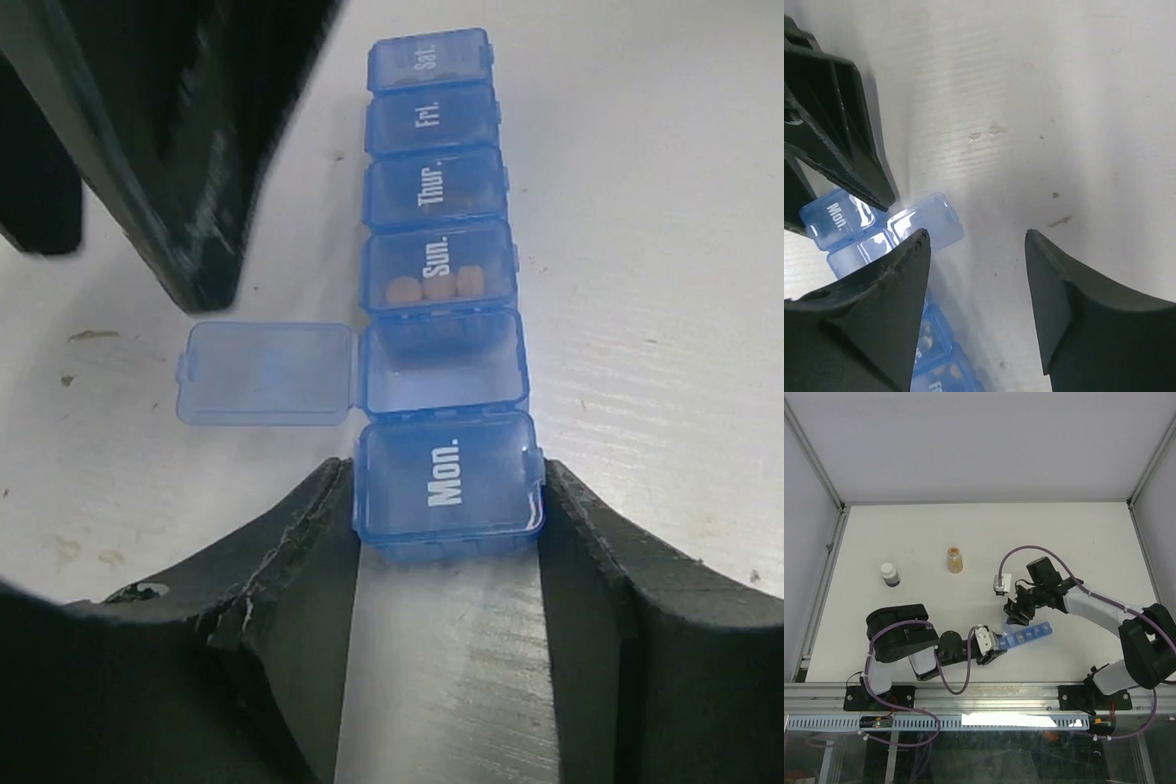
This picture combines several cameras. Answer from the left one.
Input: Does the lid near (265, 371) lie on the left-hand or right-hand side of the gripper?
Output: left
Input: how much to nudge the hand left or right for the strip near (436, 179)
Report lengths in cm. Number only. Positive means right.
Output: -0.5
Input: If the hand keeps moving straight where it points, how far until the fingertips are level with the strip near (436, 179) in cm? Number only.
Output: 7.6
